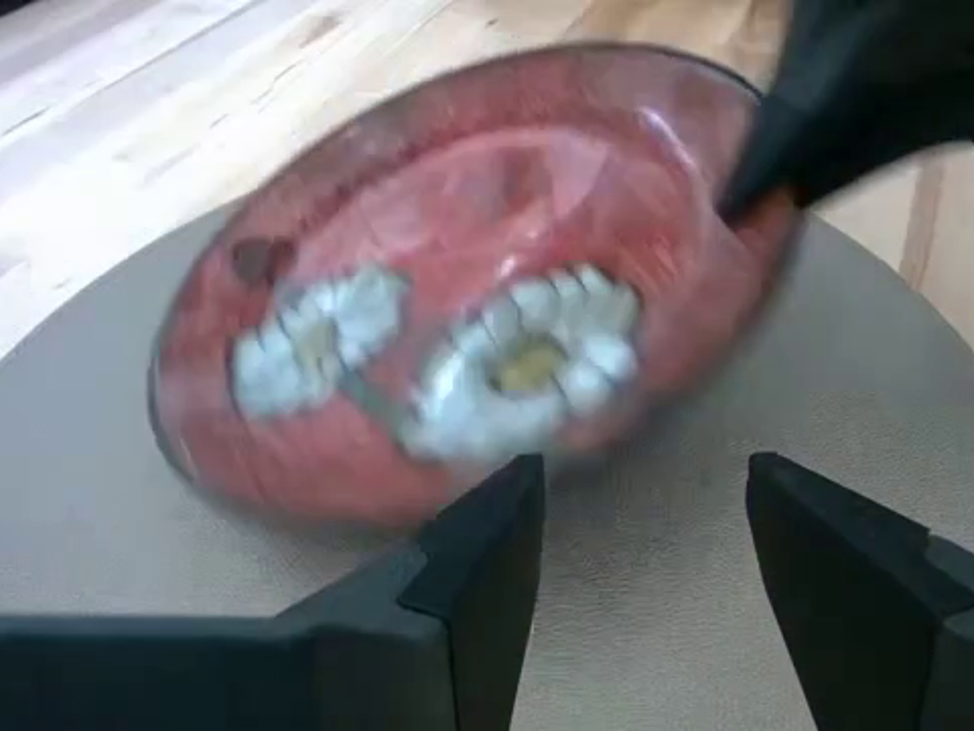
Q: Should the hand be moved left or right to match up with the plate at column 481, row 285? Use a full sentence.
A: To line up with the plate at column 481, row 285, the gripper must shift left.
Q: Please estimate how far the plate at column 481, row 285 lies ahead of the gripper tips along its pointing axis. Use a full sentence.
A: Depth-wise, along the approach, the plate at column 481, row 285 lies in front of the fingers by 10.1cm.
